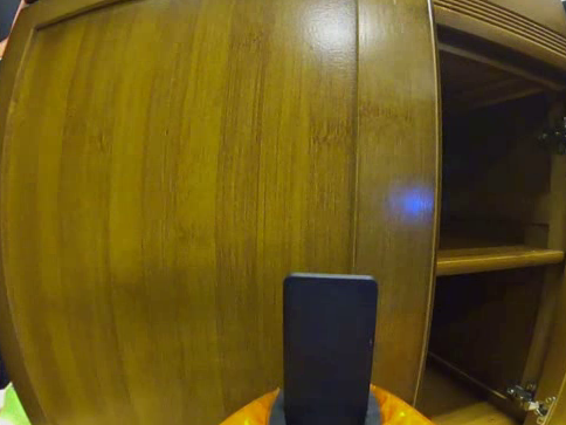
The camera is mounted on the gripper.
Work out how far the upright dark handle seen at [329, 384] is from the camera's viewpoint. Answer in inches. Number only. 4.4
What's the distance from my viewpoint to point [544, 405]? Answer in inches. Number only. 13.3
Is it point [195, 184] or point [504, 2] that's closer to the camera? point [195, 184]
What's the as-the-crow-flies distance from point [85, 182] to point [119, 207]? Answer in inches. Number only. 1.2
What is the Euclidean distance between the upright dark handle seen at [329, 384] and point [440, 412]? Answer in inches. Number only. 18.5
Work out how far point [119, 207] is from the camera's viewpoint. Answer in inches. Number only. 7.3
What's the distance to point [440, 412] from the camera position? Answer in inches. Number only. 17.2
